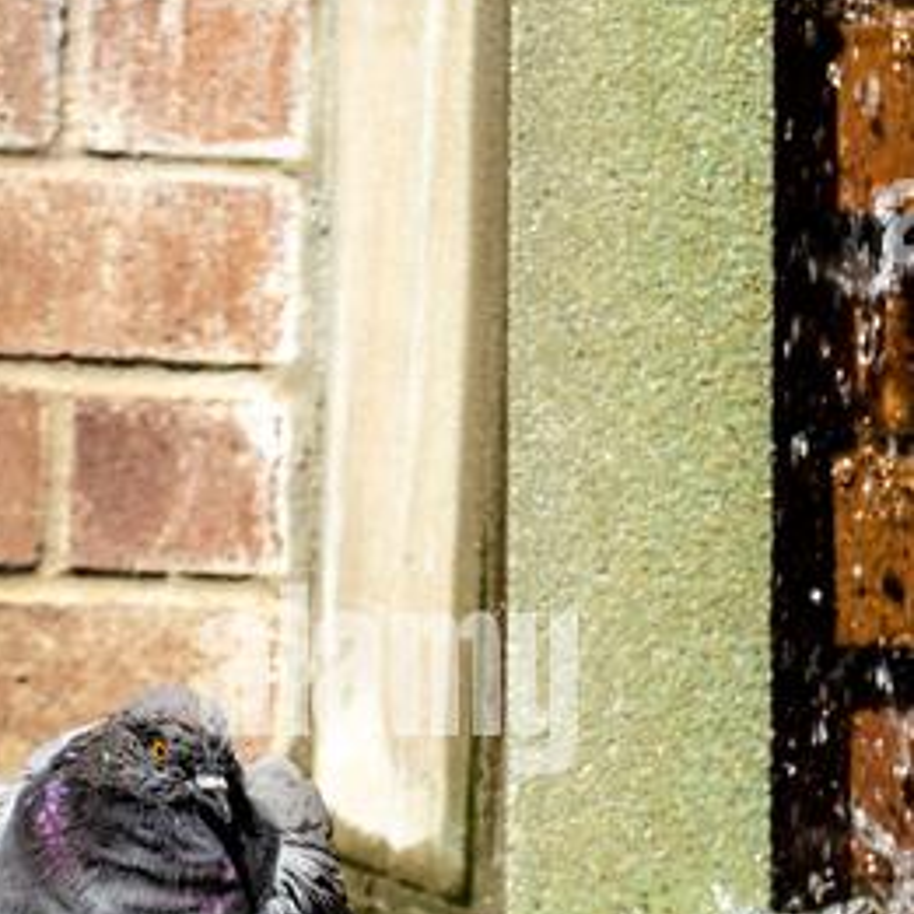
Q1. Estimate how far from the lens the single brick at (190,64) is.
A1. approximately 1.97 meters

